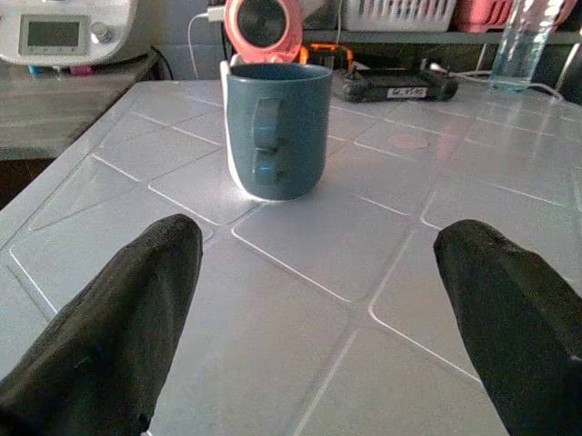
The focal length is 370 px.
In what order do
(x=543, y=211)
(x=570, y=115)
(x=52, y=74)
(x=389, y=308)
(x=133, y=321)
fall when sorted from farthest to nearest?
(x=52, y=74)
(x=570, y=115)
(x=543, y=211)
(x=389, y=308)
(x=133, y=321)

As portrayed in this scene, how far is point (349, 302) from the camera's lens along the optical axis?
0.641 feet

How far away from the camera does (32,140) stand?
0.402 metres

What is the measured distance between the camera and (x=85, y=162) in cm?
35.2

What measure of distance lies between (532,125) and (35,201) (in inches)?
22.09

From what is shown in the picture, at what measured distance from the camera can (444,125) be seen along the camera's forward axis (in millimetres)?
467

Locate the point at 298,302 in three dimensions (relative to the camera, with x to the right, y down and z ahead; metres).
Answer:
(0.005, 0.047, 0.194)

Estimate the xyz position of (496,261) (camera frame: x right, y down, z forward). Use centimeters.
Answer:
(4.3, 1.0, 7.6)

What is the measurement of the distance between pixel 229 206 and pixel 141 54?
27.43 inches

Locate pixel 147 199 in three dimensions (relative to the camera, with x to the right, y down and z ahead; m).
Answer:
(-0.110, -0.011, 0.288)

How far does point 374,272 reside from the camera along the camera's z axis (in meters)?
0.216

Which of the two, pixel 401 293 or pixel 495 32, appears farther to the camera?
pixel 495 32

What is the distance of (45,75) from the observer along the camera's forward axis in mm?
685

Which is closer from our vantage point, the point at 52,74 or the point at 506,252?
the point at 506,252

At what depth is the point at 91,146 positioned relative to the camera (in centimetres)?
38.9

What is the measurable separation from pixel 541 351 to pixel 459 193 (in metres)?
0.267

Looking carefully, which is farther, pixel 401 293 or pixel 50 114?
pixel 50 114

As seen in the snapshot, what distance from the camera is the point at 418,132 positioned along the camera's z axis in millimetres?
443

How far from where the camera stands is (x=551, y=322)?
0.061 metres

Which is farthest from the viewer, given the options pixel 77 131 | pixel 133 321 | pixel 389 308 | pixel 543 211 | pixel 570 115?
pixel 570 115

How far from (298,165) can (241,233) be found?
0.062 metres

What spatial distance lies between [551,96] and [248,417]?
2.421 ft

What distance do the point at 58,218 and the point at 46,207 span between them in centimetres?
2.3
